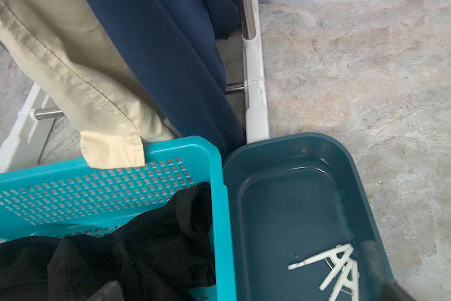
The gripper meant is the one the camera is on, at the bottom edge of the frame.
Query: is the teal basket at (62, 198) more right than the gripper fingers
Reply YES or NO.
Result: NO
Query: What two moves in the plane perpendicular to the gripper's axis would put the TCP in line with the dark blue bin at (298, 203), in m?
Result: Aligning the claw with the dark blue bin at (298, 203) in gripper coordinates takes 0.054 m right and 0.139 m down.
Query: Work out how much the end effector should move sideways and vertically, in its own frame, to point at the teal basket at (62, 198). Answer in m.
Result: The sideways and vertical offset from the gripper's axis to the teal basket at (62, 198) is 0.257 m left and 0.127 m down.
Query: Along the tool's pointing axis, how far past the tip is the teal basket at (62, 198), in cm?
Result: Projected onto the approach axis, the distance from the fingertips to the teal basket at (62, 198) comes to 22.0 cm.
